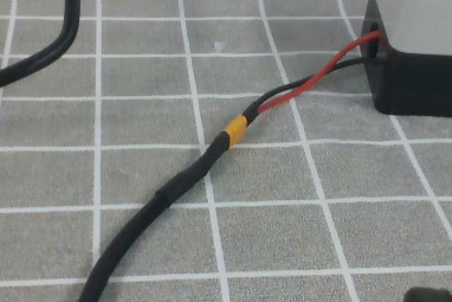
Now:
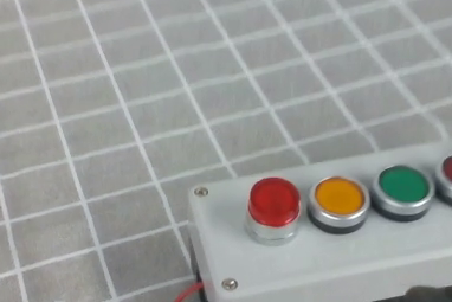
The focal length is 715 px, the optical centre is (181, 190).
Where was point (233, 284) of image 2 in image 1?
out of view
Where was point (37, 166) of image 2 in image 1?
out of view
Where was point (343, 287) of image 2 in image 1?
out of view
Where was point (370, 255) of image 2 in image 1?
out of view
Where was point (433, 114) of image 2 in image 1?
out of view
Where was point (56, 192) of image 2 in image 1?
out of view
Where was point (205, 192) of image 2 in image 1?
out of view
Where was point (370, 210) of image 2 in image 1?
out of view
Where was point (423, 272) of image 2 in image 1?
out of view
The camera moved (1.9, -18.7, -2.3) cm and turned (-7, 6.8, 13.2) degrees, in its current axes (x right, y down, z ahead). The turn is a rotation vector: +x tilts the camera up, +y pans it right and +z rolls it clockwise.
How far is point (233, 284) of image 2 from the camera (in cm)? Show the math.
Match in image 1: out of view, so can't triangulate
Estimated depth ≈ 33.1 cm
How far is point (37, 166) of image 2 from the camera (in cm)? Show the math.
Match in image 1: out of view, so can't triangulate
Estimated depth ≈ 47.1 cm
